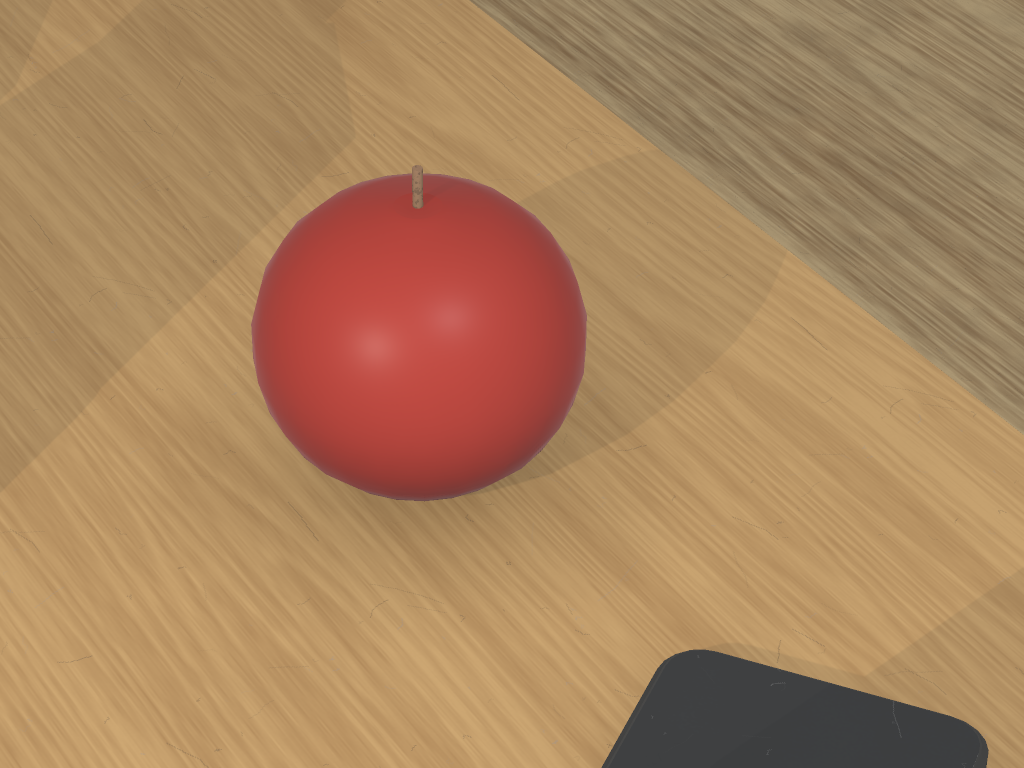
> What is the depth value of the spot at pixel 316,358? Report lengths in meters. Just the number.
0.641
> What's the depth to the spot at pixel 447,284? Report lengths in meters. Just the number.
0.636
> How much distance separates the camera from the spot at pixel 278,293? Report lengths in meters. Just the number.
0.652
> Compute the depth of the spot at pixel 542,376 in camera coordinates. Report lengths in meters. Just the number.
0.647
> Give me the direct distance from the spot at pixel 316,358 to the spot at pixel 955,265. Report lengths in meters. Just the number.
1.876
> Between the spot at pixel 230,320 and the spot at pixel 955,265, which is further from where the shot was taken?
spot at pixel 955,265
